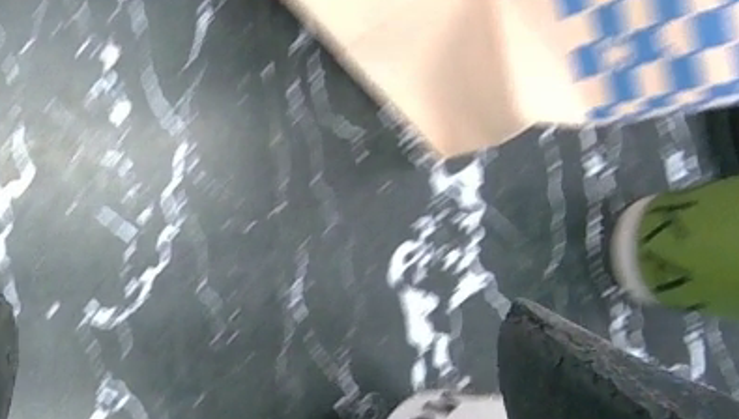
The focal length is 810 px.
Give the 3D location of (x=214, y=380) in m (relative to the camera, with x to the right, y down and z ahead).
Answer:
(-0.064, 0.071, 0.328)

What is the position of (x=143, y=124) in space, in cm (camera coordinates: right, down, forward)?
(-9.1, -3.4, 31.8)

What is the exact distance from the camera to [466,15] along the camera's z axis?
339mm

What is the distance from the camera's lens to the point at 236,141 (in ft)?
1.116

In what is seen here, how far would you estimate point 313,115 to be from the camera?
0.361m

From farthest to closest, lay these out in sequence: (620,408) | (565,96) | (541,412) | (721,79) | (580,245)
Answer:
1. (580,245)
2. (565,96)
3. (721,79)
4. (541,412)
5. (620,408)

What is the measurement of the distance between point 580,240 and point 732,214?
7.6 centimetres

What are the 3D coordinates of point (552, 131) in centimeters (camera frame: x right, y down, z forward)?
(9.4, -4.1, 43.9)

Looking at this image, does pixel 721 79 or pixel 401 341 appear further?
pixel 401 341

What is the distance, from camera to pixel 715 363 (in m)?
0.499

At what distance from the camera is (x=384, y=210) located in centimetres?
37.8

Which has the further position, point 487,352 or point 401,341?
point 487,352

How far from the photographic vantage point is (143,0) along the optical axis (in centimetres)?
32.1

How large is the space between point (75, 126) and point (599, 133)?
28.4 centimetres

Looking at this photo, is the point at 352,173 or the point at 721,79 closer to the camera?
the point at 721,79

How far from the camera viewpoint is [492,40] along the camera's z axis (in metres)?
0.331

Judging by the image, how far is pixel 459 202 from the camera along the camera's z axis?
1.322 feet

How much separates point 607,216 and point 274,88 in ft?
0.681

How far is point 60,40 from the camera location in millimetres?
302

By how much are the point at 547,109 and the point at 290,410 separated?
0.163 metres

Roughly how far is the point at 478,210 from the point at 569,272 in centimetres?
6.8

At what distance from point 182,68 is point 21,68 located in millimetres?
65

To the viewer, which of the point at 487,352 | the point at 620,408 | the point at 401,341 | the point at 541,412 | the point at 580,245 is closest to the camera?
the point at 620,408
